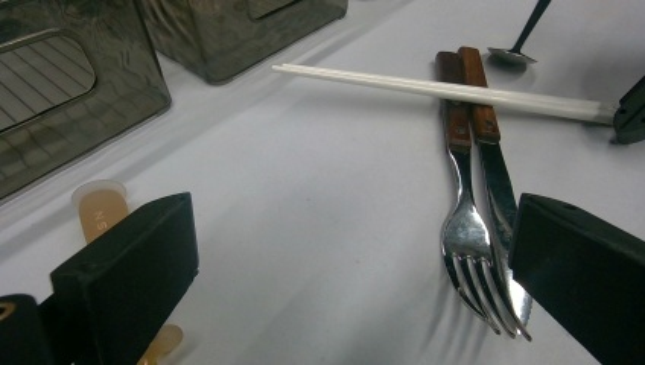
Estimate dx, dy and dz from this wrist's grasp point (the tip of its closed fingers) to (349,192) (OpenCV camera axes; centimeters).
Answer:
(0.4, -0.2, 5.8)

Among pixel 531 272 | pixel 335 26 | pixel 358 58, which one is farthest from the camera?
pixel 335 26

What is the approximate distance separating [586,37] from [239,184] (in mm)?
328

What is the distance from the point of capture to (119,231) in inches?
2.68

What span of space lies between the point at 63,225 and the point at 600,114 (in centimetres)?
31.0

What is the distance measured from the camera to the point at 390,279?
0.144 metres

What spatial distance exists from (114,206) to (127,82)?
2.81 inches

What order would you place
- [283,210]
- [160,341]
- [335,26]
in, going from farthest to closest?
[335,26], [283,210], [160,341]

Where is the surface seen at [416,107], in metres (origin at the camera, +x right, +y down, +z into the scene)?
(0.062, -0.050, 0.218)

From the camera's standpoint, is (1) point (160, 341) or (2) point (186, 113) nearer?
(1) point (160, 341)

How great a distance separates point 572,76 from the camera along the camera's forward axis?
250 mm

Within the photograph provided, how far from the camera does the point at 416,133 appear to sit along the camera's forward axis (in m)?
0.202

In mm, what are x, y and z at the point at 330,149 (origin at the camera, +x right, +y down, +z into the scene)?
(5, -19, 190)

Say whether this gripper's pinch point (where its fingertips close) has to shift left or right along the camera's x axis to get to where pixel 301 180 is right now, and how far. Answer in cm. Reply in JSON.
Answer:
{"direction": "left", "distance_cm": 2.1}

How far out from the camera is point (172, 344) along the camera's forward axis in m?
0.122

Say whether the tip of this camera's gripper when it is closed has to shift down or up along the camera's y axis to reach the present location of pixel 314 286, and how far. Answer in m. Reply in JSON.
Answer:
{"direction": "down", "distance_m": 0.037}

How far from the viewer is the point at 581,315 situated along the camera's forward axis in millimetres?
66

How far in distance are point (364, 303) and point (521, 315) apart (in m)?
0.064

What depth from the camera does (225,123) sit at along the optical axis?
7.82 inches

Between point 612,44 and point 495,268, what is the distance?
273 millimetres

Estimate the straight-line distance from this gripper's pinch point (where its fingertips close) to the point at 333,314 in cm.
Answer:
5.0

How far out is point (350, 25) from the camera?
28.2 centimetres

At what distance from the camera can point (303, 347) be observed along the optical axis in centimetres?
12.5

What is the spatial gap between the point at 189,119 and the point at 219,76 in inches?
1.49

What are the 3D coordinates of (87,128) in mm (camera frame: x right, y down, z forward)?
(-122, -28, 170)

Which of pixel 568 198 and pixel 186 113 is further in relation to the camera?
pixel 186 113
